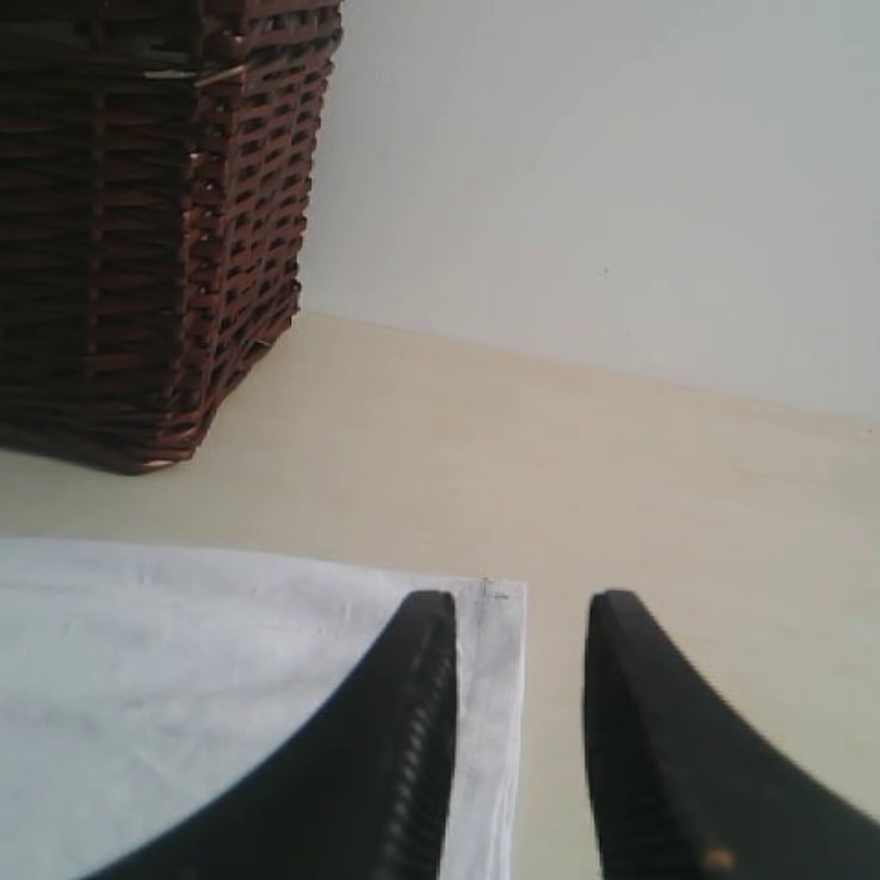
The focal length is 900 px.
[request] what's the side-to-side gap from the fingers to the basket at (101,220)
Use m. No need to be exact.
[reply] left 0.18
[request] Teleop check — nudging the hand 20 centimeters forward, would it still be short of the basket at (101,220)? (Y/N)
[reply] Y
